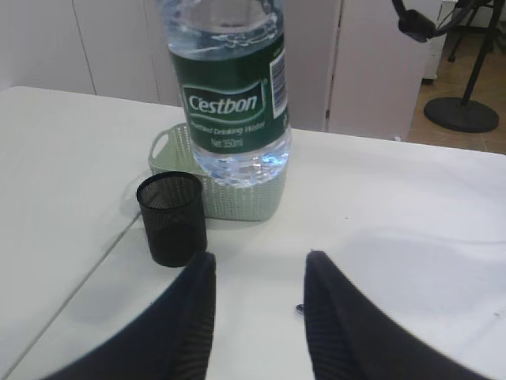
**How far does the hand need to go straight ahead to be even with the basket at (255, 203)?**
41.2 cm ahead.

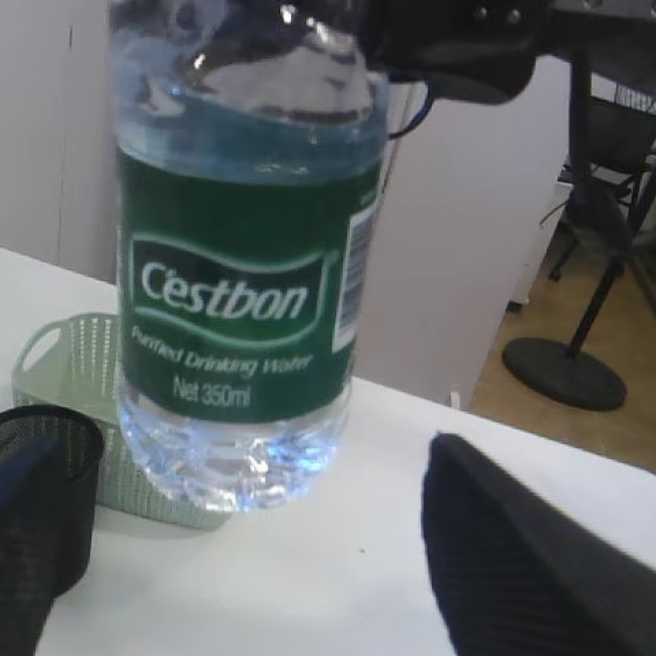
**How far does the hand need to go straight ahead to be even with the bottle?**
5.6 cm ahead.

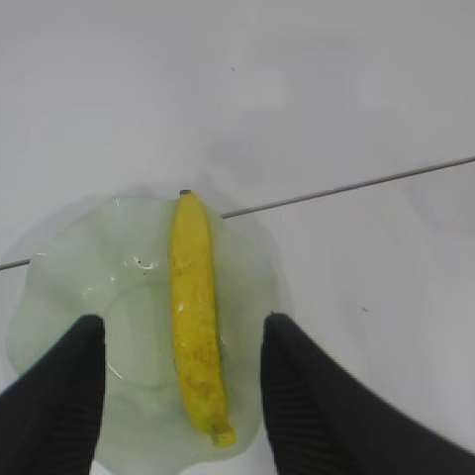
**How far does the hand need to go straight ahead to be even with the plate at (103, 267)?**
28.8 cm ahead.

